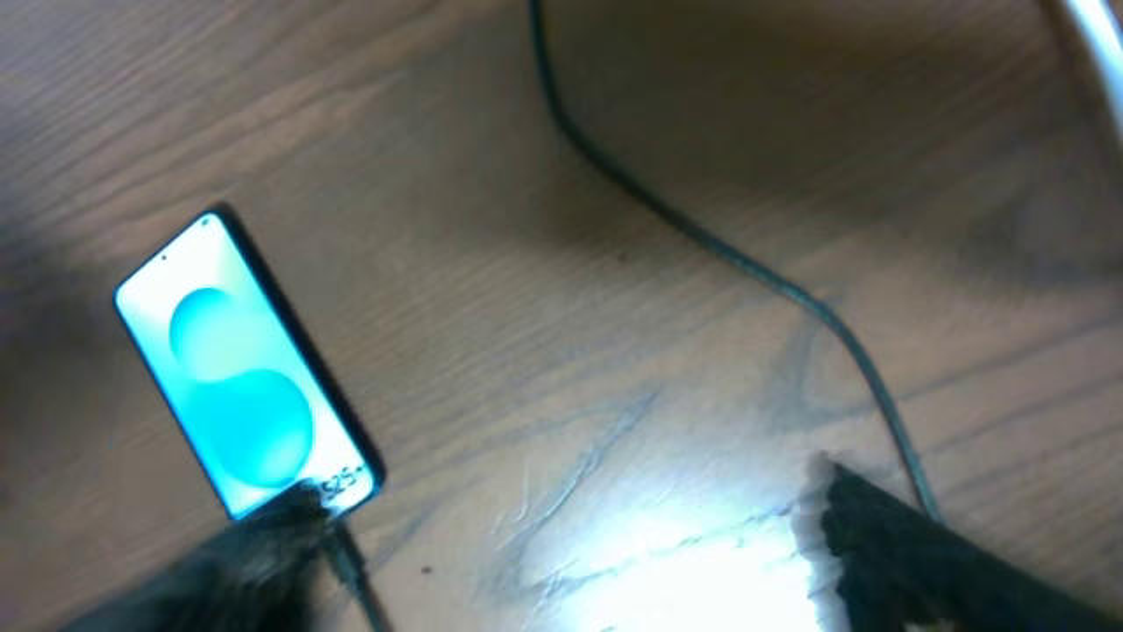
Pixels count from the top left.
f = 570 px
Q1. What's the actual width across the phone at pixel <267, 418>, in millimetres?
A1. 74

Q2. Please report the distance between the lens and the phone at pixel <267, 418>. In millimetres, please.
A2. 258

